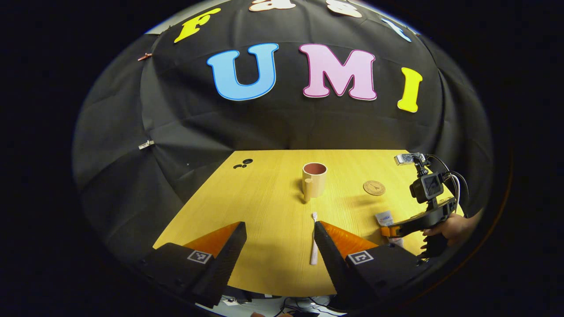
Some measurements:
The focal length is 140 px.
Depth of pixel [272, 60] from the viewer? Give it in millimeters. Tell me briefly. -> Around 444 millimeters.
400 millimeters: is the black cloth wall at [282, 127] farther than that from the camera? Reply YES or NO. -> YES
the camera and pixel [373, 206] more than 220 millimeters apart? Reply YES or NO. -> YES
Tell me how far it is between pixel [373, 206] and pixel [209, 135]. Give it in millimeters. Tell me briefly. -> They're about 835 millimeters apart.
